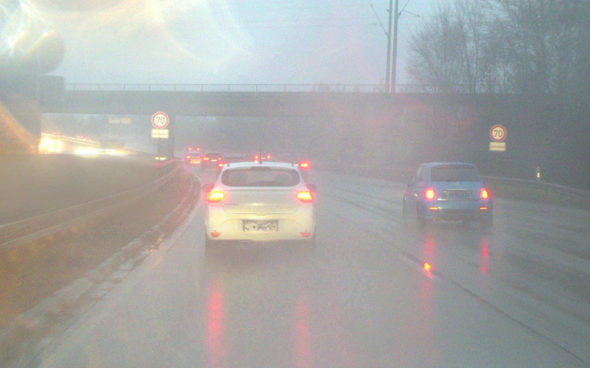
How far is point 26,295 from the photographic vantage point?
11.6m

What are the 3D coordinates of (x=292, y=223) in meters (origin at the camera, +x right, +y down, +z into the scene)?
(-0.04, 0.58, 16.35)

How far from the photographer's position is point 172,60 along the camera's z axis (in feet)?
164

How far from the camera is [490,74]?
50160 mm

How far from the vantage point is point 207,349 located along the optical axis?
16.2 meters

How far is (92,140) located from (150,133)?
259cm

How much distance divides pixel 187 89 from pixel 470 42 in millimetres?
12826

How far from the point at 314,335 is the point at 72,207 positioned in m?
5.21

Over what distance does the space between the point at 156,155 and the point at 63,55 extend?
1338 inches

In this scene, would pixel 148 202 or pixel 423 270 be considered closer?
pixel 423 270

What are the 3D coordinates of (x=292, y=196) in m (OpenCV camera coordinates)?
(-0.03, 0.19, 16.34)

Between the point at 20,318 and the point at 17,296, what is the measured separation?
1586 mm

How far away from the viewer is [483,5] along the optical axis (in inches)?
1962

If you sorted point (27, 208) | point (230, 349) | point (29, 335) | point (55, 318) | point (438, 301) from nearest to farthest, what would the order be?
point (29, 335), point (55, 318), point (27, 208), point (230, 349), point (438, 301)

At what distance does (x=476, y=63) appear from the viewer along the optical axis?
165 feet

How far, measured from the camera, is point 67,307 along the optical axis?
37.0 ft

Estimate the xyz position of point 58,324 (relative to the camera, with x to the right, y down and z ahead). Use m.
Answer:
(-2.17, 1.28, 10.34)

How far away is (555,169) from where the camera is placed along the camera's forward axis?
49.9m

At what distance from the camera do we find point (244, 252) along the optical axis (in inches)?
642

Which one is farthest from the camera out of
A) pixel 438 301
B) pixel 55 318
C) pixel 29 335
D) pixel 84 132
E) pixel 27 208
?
pixel 84 132

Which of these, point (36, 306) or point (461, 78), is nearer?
point (36, 306)

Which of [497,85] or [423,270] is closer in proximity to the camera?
[423,270]

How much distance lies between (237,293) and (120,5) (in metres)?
35.1
